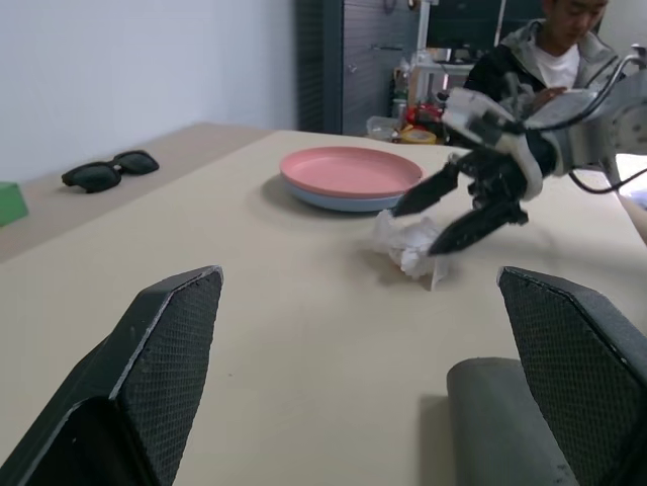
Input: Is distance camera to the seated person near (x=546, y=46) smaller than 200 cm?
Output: Yes
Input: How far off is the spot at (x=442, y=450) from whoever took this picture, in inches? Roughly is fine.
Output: 8 in
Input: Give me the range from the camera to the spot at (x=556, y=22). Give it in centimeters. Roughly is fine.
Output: 97 cm
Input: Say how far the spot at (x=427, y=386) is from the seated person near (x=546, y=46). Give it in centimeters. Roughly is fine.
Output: 110 cm
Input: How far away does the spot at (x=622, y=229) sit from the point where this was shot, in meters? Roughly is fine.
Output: 0.44 m
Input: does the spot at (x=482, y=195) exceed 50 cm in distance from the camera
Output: No
